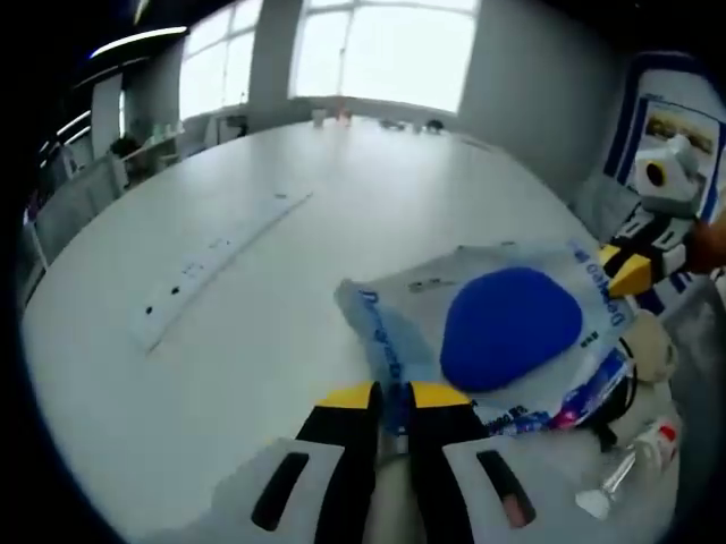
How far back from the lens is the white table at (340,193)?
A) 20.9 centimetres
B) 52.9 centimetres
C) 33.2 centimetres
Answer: C
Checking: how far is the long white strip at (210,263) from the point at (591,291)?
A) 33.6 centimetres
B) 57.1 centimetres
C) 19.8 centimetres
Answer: A
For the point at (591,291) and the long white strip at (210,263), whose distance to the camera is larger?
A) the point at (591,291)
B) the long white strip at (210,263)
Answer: B
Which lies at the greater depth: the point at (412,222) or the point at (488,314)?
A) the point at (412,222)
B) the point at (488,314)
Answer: A
